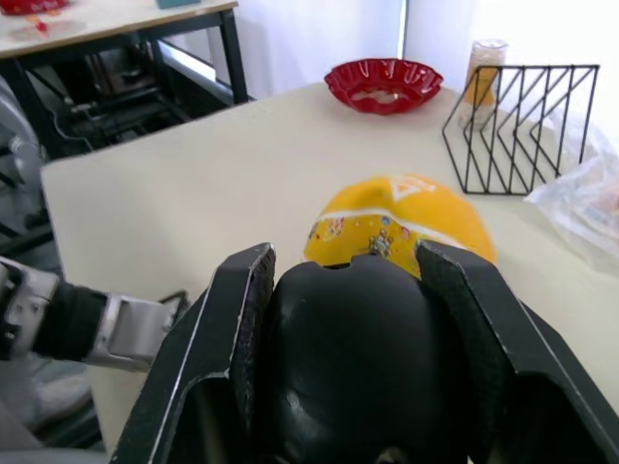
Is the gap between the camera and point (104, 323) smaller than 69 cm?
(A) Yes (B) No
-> A
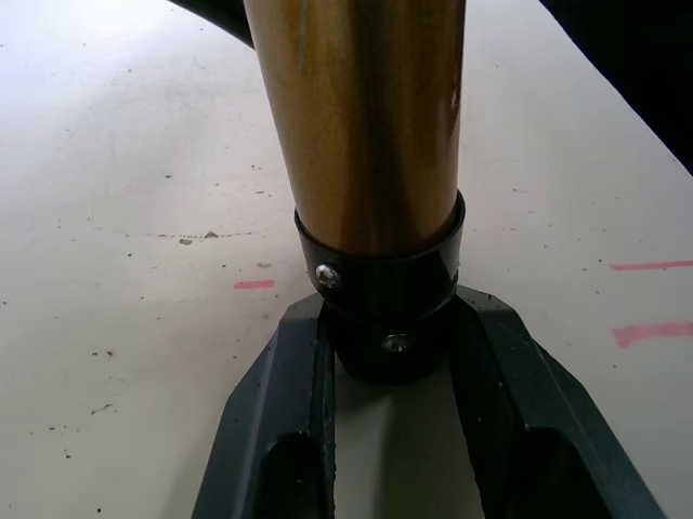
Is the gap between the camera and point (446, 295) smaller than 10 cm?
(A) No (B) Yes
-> B
